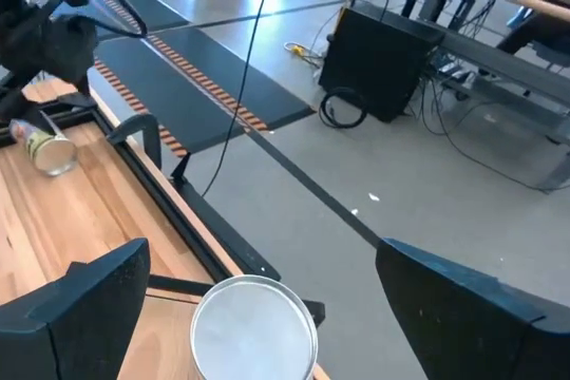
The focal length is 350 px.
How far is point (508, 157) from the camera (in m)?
2.199
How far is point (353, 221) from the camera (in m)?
1.698
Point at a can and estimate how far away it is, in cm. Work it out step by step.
Pixel: (253, 337)
Edge pixels: (191, 327), (315, 327)
Size in pixels = 315 - 191 = 124 px
Real size: about 6.7 cm
Depth = focal length * real size / size in pixels = 350 * 6.7 / 124 = 18.9 cm
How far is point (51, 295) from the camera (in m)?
0.068
